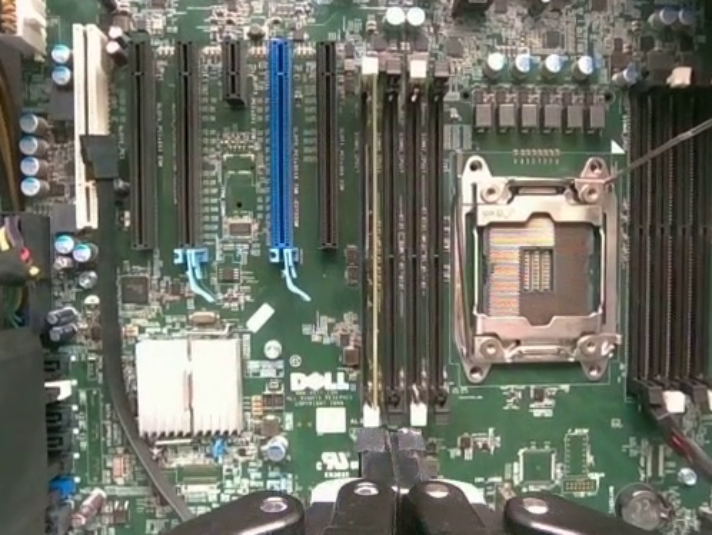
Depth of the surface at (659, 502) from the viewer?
The camera is 26.2 cm from the surface at (659, 502).

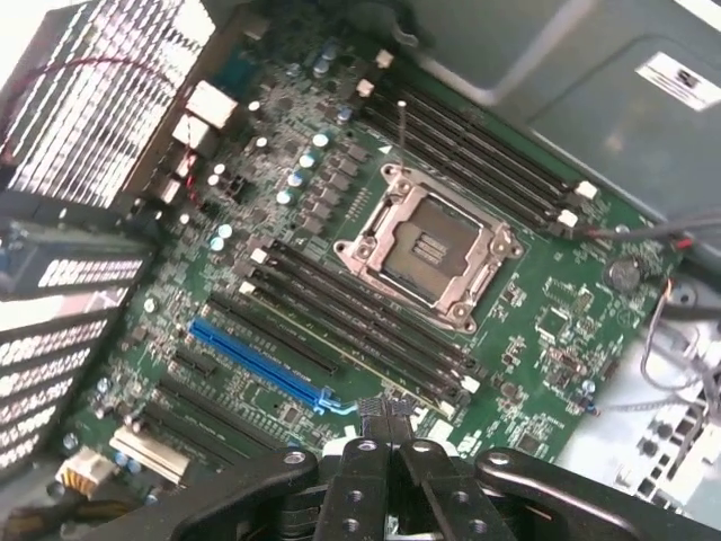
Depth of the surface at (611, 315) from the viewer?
The camera is 28.5 cm from the surface at (611, 315).

